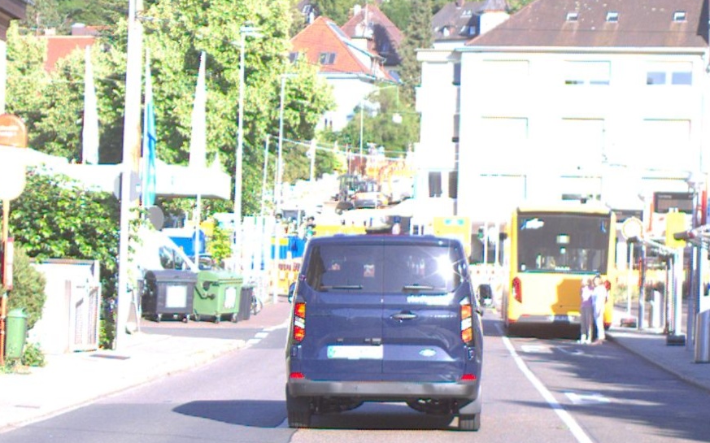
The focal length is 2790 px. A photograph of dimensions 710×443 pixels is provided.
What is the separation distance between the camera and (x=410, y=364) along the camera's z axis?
2713cm

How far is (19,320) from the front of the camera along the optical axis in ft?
129

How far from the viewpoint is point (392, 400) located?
27.1m

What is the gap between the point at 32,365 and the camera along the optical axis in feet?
130

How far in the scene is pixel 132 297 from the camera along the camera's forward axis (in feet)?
170
